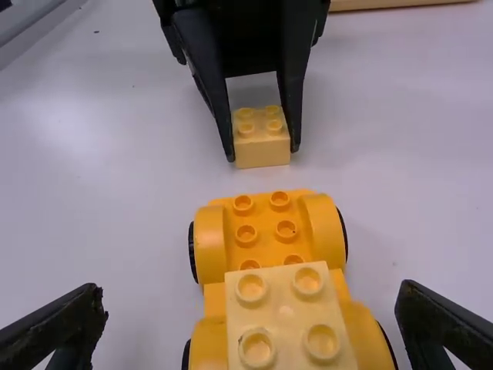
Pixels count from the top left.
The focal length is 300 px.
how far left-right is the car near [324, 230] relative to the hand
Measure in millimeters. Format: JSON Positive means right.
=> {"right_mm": 27}
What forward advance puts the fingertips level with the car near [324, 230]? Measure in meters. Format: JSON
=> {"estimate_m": 0.023}
